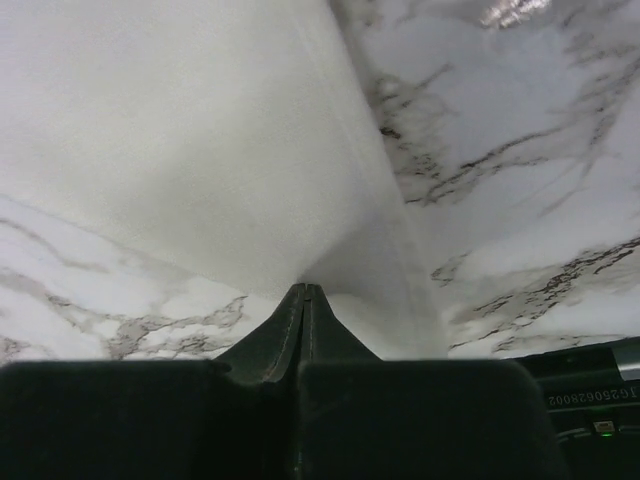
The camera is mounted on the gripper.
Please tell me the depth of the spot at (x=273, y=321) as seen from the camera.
about 0.105 m
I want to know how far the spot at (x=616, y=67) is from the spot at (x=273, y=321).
about 0.103 m
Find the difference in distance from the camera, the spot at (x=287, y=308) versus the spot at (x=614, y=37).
about 0.030 m
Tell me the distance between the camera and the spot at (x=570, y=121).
about 0.100 m
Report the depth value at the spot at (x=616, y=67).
about 0.090 m
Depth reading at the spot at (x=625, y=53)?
about 0.088 m
